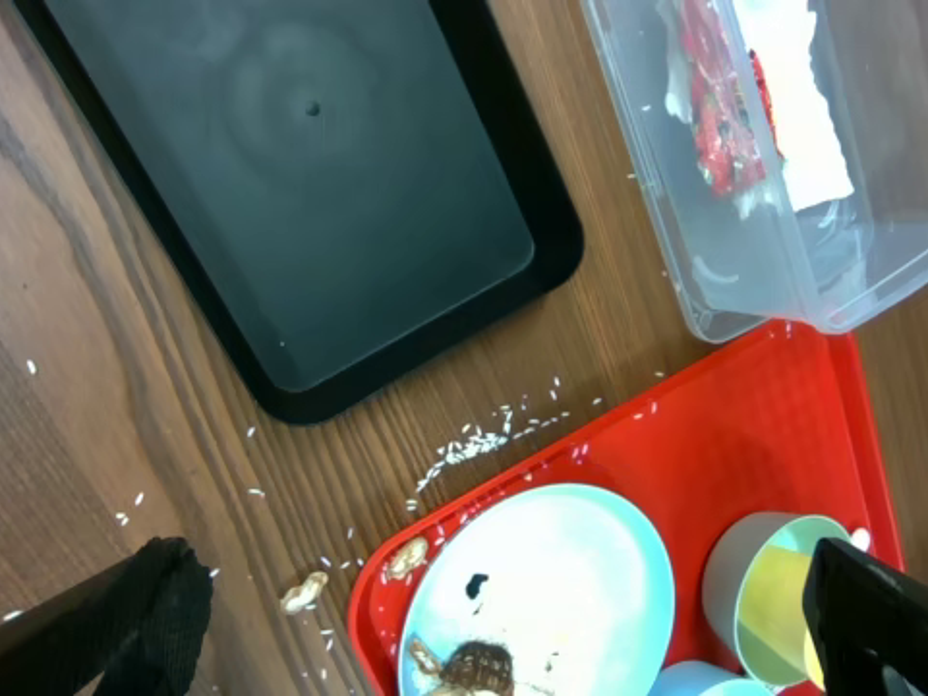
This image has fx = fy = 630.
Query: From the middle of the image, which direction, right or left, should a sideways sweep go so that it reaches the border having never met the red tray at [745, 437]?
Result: left
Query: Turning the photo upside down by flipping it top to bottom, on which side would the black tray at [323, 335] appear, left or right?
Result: left
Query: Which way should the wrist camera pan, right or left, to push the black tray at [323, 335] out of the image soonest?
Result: right
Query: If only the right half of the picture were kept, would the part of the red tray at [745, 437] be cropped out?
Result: no
